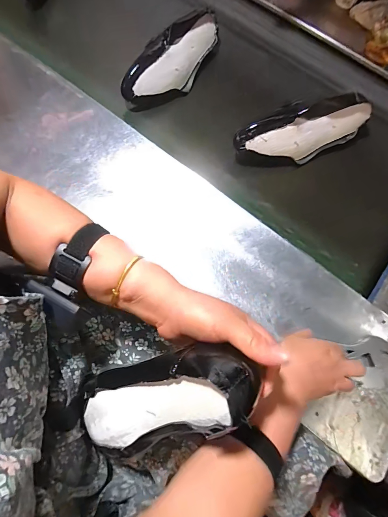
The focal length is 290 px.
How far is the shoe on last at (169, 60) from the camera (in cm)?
60.7
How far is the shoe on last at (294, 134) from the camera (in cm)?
55.1
